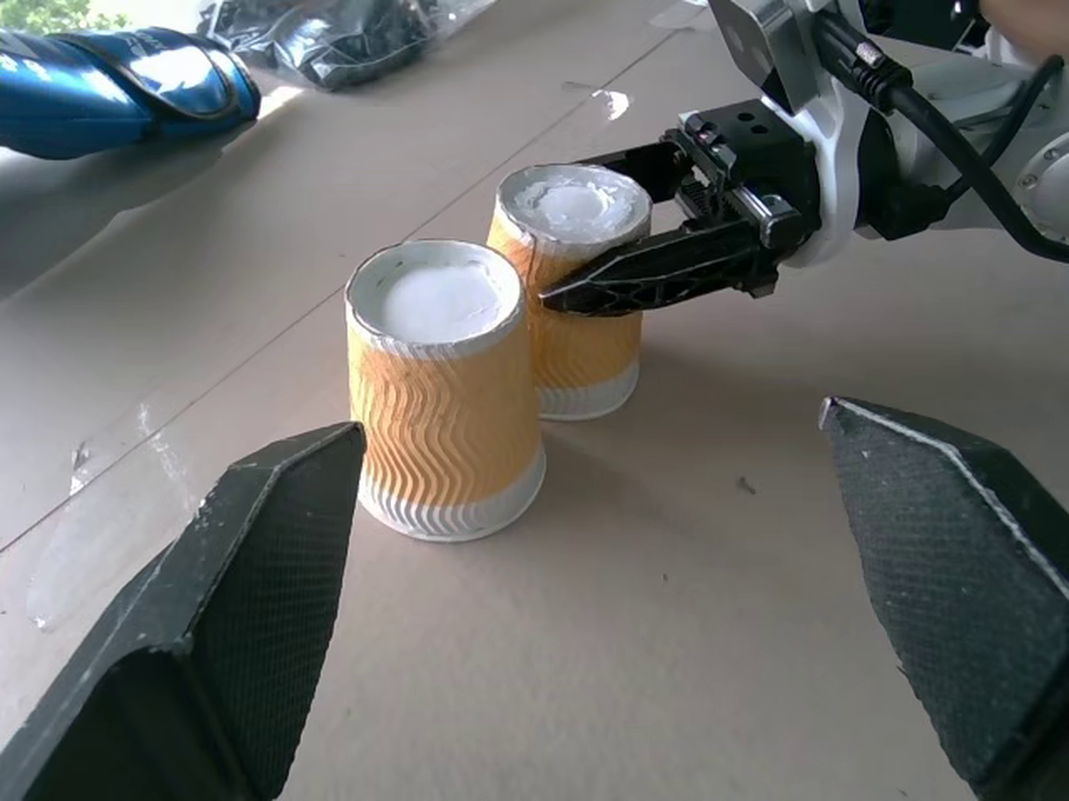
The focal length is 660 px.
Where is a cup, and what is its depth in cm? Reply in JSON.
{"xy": [443, 399], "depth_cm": 19.3}
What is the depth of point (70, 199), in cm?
37.7
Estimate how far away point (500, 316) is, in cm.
19.2
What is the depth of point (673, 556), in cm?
22.9
